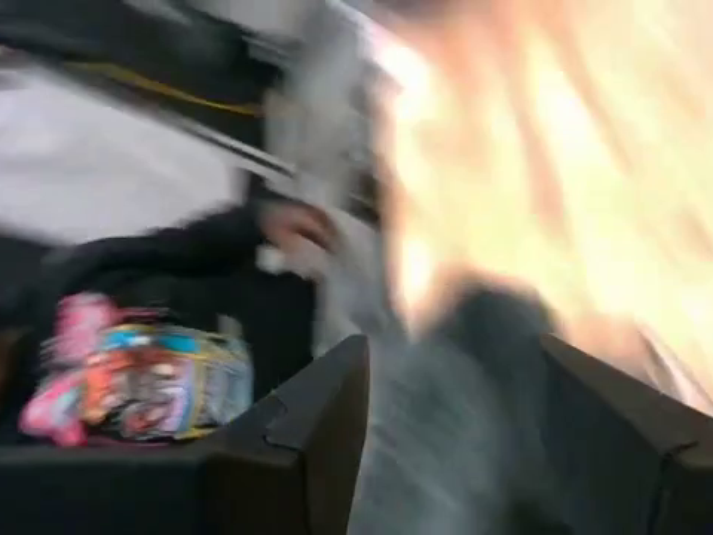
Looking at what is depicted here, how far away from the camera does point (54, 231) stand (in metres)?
2.074

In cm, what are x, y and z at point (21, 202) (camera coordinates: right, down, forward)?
(-134.9, -26.1, 204.5)

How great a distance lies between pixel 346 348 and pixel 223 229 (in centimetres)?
84.7

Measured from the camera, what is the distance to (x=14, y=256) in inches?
76.52

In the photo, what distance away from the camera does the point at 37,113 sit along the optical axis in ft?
7.400

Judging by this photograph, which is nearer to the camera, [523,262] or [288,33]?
[523,262]

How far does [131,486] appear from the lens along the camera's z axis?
0.036 m

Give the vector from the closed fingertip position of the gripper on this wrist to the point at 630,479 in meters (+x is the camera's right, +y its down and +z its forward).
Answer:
(0.017, 0.009, -0.046)

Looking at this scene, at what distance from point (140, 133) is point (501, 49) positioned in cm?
246.3

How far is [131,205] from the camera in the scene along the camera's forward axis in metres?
2.317

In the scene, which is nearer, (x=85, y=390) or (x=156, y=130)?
(x=85, y=390)

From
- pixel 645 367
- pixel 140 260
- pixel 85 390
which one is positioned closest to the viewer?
pixel 645 367

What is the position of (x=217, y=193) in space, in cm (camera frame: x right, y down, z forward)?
(-74.1, -39.5, 264.9)

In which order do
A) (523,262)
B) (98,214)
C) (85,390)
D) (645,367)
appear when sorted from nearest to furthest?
(645,367) < (523,262) < (85,390) < (98,214)

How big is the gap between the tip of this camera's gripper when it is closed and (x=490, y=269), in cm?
28.7

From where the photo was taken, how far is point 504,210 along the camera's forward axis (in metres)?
0.386

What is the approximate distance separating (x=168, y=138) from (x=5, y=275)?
1.053 metres

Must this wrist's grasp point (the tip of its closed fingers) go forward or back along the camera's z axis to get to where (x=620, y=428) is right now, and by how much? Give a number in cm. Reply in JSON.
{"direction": "back", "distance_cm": 4.4}

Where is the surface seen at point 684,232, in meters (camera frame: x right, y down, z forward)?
(0.195, -0.021, 0.267)

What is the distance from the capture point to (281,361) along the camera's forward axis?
31.62 inches

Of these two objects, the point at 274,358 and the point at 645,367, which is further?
the point at 274,358

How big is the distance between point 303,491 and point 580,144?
353mm

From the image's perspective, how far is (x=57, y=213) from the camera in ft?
6.932

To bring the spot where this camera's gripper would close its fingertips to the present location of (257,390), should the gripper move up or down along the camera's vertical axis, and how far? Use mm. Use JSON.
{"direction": "down", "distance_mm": 175}

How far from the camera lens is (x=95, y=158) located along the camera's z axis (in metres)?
2.320

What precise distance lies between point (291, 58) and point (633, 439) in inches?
36.52

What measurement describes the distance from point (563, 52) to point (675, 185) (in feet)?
0.536
